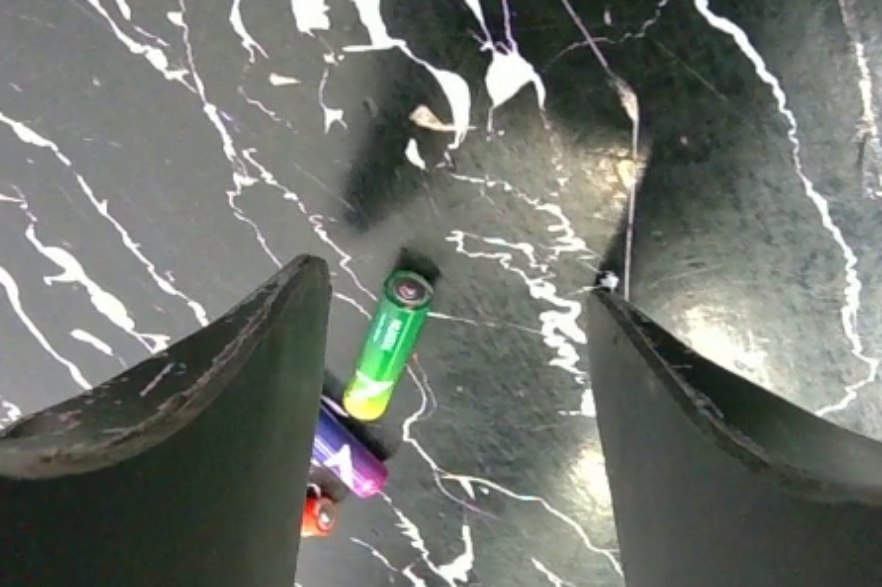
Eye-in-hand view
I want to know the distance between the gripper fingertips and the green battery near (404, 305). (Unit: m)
roughly 0.014 metres
